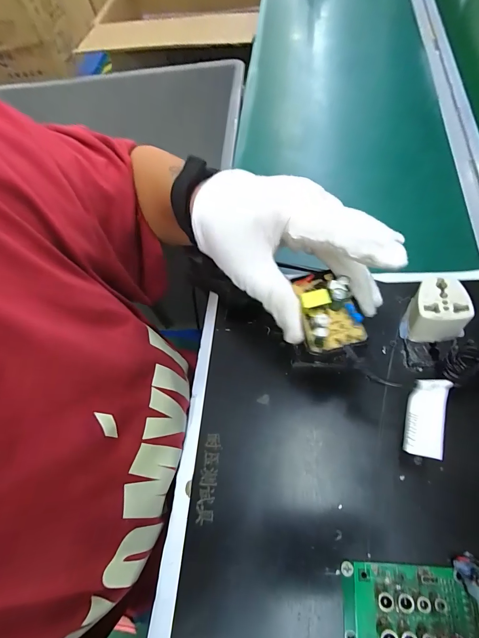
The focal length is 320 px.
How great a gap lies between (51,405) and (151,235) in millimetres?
200

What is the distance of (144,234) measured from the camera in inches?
13.60

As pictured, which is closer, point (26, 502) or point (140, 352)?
point (26, 502)

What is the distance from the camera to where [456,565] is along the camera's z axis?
0.144 metres

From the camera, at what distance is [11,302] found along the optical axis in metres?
0.193

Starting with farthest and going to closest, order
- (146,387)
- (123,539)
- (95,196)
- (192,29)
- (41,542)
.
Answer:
(192,29), (95,196), (146,387), (123,539), (41,542)

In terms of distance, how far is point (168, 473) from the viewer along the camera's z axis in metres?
0.251

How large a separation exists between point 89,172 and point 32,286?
0.119 meters

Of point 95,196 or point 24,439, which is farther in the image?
point 95,196

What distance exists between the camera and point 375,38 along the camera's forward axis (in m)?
0.671

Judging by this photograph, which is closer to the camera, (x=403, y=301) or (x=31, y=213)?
(x=31, y=213)

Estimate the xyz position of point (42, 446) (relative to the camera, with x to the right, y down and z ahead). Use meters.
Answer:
(-0.113, 0.079, 0.188)

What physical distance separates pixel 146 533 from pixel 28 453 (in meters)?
0.104

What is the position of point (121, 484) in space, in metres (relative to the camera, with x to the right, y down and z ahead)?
(-0.083, 0.123, 0.218)

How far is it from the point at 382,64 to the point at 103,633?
0.892 metres

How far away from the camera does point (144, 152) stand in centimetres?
35.1

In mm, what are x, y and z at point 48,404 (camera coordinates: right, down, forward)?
(-112, 56, 196)

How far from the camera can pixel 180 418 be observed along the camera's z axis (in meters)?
0.269

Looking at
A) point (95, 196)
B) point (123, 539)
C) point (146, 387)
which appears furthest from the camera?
point (95, 196)

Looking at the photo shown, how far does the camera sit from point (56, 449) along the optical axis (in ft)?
0.631

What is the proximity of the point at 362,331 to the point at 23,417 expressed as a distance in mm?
205

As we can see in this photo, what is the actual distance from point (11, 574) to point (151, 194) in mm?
334

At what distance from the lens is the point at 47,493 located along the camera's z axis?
0.594 feet
